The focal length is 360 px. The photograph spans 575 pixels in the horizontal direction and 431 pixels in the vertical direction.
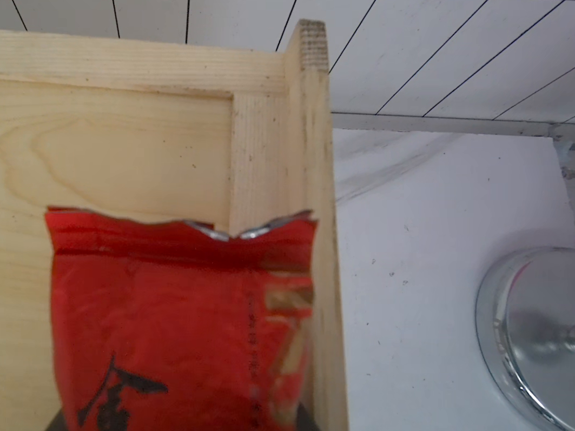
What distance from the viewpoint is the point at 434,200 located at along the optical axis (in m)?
0.418

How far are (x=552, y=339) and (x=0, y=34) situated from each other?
444 mm

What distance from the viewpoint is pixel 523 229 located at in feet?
1.432

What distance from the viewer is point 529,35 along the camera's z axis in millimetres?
345

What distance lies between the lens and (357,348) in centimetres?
35.1

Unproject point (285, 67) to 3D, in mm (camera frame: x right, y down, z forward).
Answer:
(-2, -53, 141)

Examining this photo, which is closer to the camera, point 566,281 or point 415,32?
point 415,32

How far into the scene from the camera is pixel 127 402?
58mm

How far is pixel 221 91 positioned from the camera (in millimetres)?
135

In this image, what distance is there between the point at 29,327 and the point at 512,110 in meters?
0.479

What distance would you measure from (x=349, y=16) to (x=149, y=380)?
31.4 cm

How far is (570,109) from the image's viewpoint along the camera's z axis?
0.454m

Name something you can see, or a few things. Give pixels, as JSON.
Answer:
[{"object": "red tea bag", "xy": [177, 320]}]

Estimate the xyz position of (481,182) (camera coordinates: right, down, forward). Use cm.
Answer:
(18.6, -3.3, 43.8)

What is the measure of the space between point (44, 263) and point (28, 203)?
0.021 m

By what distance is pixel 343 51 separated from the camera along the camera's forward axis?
1.122 feet

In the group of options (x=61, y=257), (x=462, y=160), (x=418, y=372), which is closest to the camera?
(x=61, y=257)

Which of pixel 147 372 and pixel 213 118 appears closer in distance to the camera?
pixel 147 372
